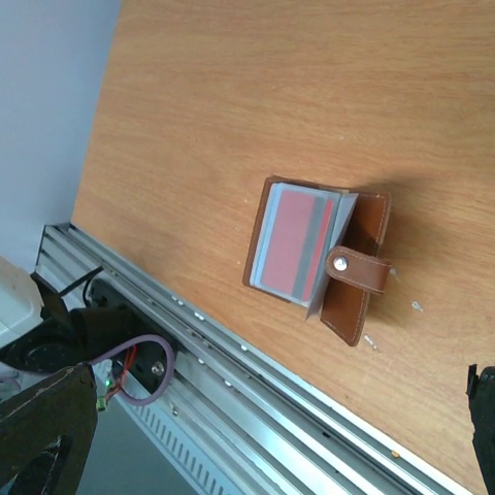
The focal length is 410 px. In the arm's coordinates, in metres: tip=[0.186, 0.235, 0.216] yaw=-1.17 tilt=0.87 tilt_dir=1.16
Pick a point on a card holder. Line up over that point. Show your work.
Card holder: at (356, 270)
Where the gripper would land: (489, 334)
Error right in the image: about -0.060 m
Error up in the image: about 0.040 m
Image right, in the arm's axes = (cos(yaw), sin(yaw)) = (cos(-1.17), sin(-1.17)) = (0.390, -0.921)
Image up, in the arm's axes = (-sin(yaw), cos(yaw)) = (0.921, 0.390)
Move = error right * image right + error up * image up = -0.060 * (0.390, -0.921) + 0.040 * (0.921, 0.390) = (0.013, 0.071) m
New position = tip + move = (0.186, 0.235) + (0.013, 0.071) = (0.199, 0.306) m
Distance to move = sqrt(0.013^2 + 0.071^2) = 0.072 m
Lined up before the move (within 0.02 m)? 0.072 >= 0.02, so no
